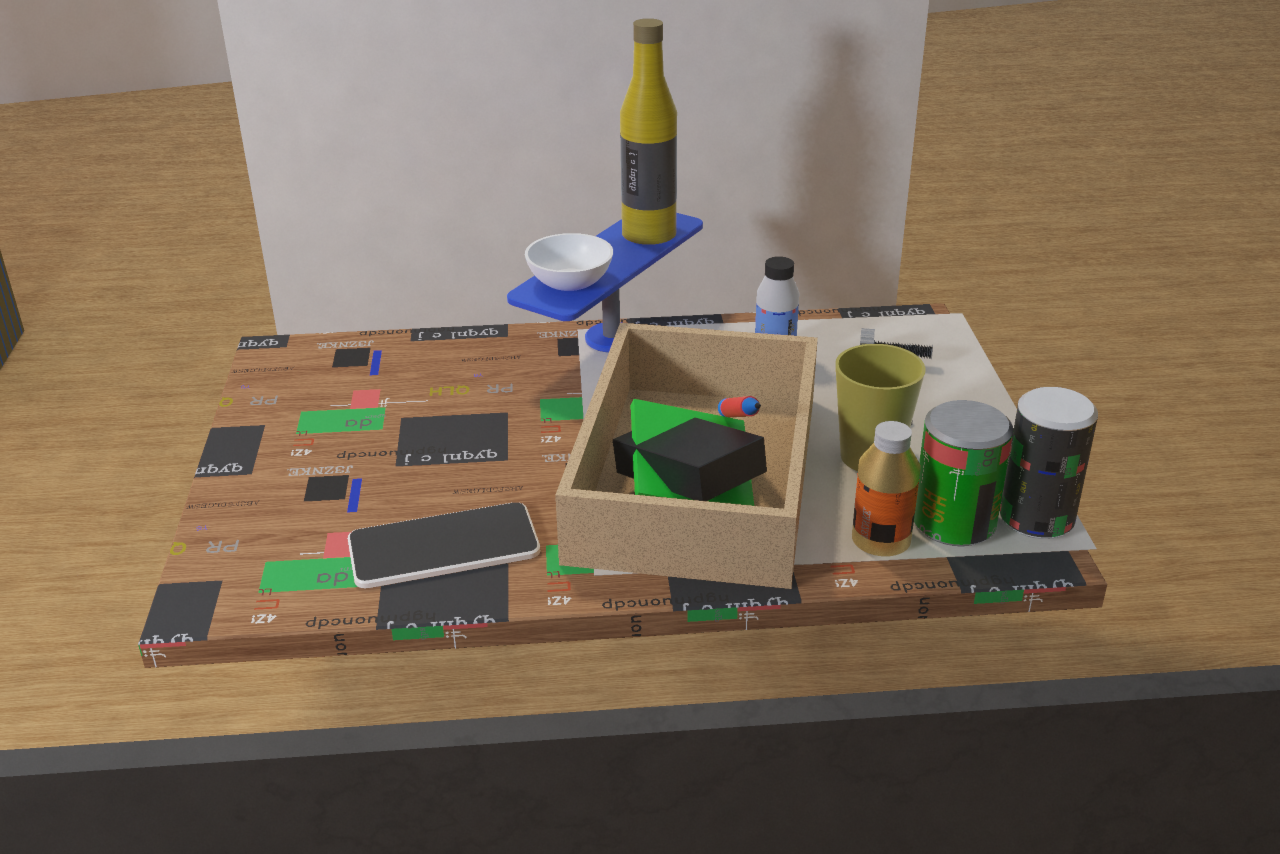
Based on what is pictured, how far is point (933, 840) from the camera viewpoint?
2.681ft

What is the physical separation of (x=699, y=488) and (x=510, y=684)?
89.5 centimetres

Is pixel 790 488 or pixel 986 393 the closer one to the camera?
pixel 790 488

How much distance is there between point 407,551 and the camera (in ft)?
3.814

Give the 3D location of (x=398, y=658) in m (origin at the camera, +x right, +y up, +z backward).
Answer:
(-0.359, -0.344, -1.994)

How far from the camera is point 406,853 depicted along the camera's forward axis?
78.4cm

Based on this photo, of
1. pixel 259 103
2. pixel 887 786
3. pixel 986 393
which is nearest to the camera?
pixel 887 786

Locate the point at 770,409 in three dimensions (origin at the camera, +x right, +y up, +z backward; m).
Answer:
(0.132, 0.018, -1.357)

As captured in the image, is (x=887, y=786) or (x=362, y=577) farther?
(x=362, y=577)

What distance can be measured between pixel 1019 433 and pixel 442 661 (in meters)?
1.099

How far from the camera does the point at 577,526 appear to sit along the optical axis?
3.709 ft

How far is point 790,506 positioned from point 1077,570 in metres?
0.261

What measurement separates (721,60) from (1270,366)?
161.3 centimetres

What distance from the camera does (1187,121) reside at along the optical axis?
12.506 ft

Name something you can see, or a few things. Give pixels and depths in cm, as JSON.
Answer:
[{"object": "phone", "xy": [442, 544], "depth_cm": 117.0}, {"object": "bottle", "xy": [777, 299], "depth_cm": 138.8}]

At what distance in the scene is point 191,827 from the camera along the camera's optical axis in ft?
2.483

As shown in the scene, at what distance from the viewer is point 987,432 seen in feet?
3.694

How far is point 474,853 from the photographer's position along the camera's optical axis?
31.05 inches
